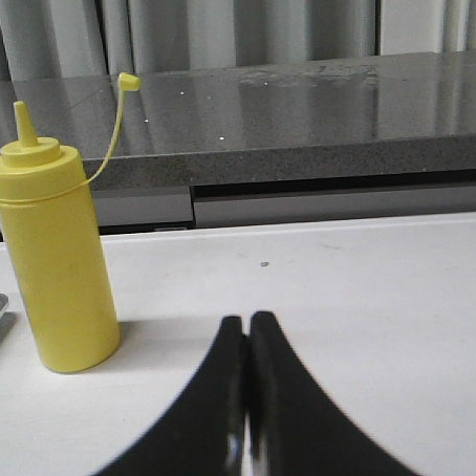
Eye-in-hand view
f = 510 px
Q1. fingertips to the bottle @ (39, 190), forward component along the gripper's pointing direction only? [inches] Leave out the unit.
A1. 8.6

Q2. Tell me whether the bottle is left or right of the end effector.
A2. left

